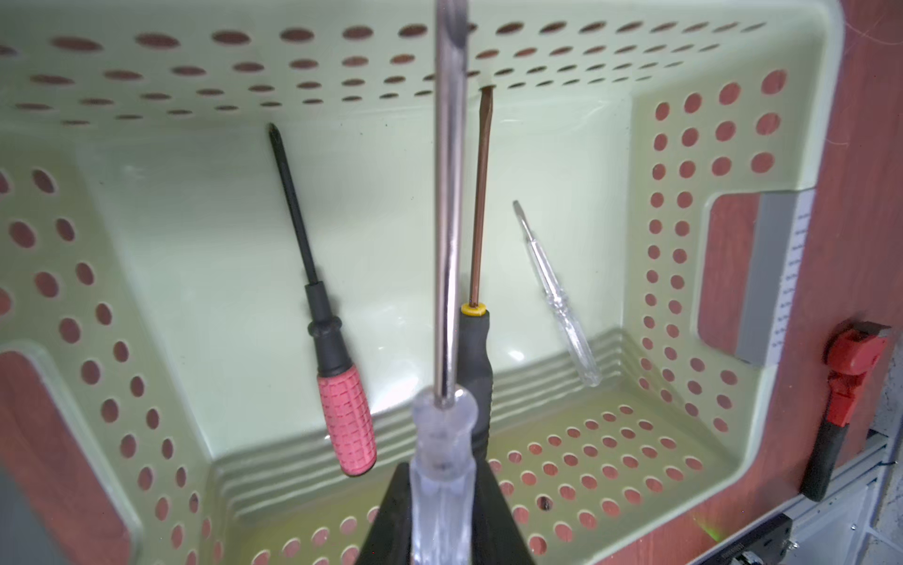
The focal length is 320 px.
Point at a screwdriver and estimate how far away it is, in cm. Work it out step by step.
Location: (343, 399)
Opposite edges: (279, 132), (361, 473)
Span in the image = sqrt((361 - 279)^2 + (473 - 132)^2) = 351 px
Actual span: about 16.0 cm
Depth = focal length * actual span / span in the image = 320 * 16.0 / 351 = 14.6 cm
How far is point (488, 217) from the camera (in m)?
0.178
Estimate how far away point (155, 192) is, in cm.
13.0
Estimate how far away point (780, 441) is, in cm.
35.5
